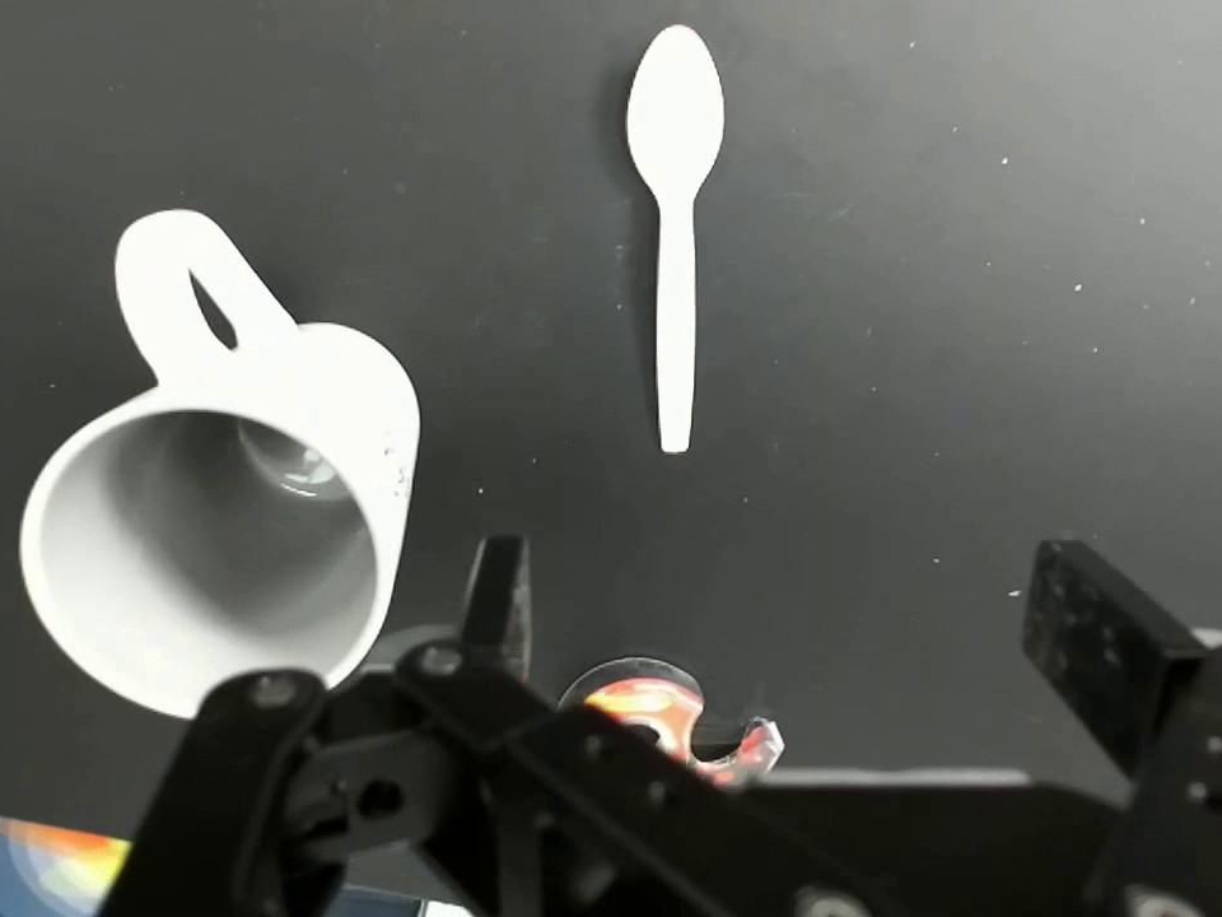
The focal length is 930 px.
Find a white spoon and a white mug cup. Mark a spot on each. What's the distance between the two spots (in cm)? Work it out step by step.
White spoon: pixel (675, 99), depth ≈ 30.3 cm
White mug cup: pixel (217, 504), depth ≈ 30.9 cm
Offset across the image ≈ 20.0 cm
Depth offset = 30.9 - 30.3 = 0.6 cm
Distance = sqrt(offset across the image^2 + depth offset^2) = sqrt(20.0^2 + 0.6^2) = 20.0 cm
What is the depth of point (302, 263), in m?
0.322
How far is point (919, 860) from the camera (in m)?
0.086
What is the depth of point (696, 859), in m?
0.076
